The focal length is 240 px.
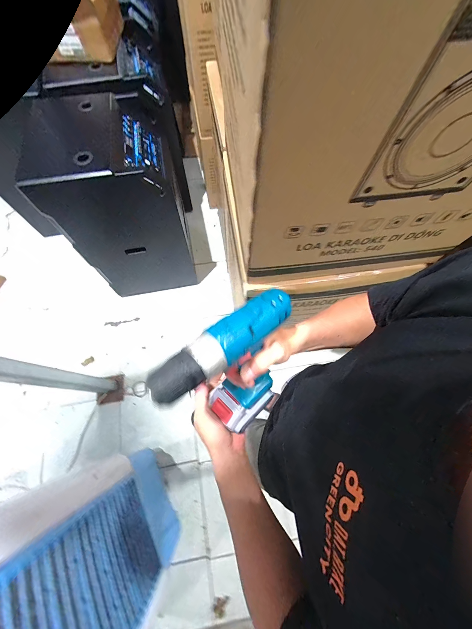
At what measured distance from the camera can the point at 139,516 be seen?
74.5cm

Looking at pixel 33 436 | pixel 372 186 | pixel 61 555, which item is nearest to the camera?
pixel 372 186

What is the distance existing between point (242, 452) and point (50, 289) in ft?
6.026

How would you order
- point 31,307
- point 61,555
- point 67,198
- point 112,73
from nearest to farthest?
1. point 61,555
2. point 67,198
3. point 112,73
4. point 31,307

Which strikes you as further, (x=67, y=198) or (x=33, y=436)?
(x=33, y=436)

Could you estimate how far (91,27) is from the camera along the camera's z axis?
102.4cm

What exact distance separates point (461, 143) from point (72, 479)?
1001 millimetres

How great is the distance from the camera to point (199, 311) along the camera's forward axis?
1587mm

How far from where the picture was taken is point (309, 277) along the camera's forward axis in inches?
27.18

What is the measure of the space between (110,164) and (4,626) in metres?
1.114

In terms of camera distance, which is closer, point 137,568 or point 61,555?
point 61,555

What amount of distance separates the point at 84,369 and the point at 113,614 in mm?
1154

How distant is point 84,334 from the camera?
4.972 ft

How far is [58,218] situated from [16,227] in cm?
118.7

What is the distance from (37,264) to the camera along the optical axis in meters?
1.694

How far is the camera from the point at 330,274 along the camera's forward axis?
2.240 feet

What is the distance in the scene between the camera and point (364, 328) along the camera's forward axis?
0.399m

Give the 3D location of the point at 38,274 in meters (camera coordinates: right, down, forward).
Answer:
(-1.364, -0.278, 1.673)

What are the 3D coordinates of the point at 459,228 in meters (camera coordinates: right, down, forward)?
(0.502, -0.193, 0.544)

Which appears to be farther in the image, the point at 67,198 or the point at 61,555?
the point at 67,198

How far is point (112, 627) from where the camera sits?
19.00 inches

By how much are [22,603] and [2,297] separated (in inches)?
71.84

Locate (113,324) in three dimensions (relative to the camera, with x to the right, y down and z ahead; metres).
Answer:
(-0.785, 0.064, 1.553)
